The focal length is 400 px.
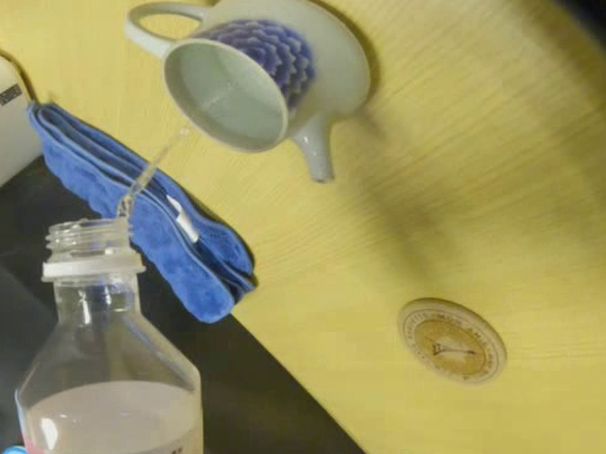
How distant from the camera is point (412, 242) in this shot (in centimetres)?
25.8

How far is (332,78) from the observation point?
0.504 feet

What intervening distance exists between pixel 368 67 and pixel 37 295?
1.572 ft

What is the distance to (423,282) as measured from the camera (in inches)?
10.85

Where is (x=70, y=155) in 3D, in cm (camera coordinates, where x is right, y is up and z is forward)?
(-24.9, 10.3, 38.0)

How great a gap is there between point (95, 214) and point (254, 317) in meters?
0.274

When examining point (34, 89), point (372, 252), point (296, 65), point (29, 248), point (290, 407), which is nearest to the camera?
point (296, 65)

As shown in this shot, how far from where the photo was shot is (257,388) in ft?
1.657

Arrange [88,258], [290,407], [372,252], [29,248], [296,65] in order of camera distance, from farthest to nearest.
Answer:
[290,407]
[29,248]
[372,252]
[296,65]
[88,258]

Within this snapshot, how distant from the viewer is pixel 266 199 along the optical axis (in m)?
0.312

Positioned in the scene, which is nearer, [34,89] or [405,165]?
[405,165]

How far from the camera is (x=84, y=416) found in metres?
0.075

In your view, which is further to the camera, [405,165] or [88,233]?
[405,165]

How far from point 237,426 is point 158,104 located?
1.516 feet

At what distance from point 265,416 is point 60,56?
55.9cm

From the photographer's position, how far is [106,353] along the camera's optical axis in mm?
89

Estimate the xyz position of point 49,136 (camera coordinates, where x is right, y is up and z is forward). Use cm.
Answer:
(-27.0, 13.4, 37.0)

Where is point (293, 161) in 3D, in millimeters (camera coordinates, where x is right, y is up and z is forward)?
(-3, 49, 266)

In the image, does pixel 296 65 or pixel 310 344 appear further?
pixel 310 344

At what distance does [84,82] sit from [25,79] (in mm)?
121

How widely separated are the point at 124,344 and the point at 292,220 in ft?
0.756

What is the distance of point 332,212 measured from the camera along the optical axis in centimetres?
28.5

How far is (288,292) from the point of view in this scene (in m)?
0.405
